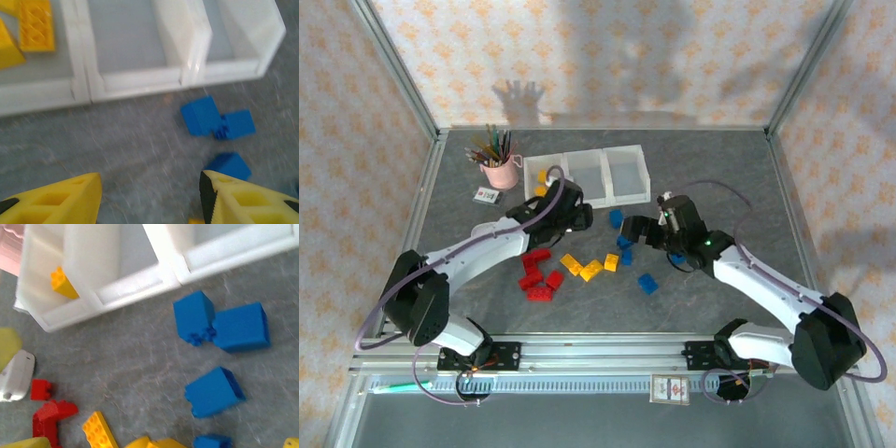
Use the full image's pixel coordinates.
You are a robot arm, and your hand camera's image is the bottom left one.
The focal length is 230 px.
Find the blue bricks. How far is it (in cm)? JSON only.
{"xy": [213, 394], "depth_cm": 19.3}
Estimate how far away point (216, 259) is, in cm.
20.9
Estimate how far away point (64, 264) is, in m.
0.268
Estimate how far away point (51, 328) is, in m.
0.349
